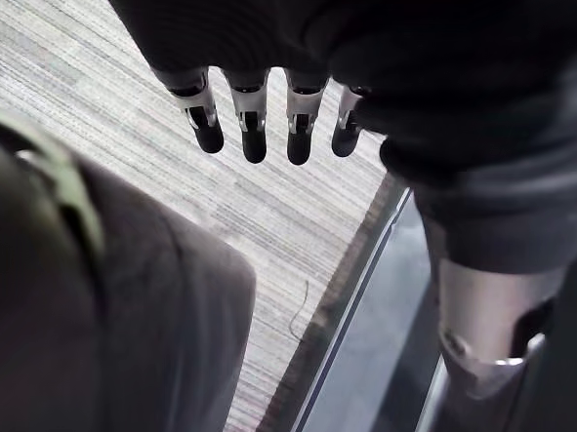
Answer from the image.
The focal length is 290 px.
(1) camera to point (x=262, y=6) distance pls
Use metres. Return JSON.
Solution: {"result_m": 0.07}
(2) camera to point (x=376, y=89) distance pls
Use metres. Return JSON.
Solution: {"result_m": 0.06}
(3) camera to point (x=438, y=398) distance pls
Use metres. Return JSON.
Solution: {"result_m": 0.45}
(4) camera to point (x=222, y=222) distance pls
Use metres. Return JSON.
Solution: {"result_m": 0.55}
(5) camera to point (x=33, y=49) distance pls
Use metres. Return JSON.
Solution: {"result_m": 0.51}
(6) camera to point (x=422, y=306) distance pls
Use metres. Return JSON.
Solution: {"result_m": 0.48}
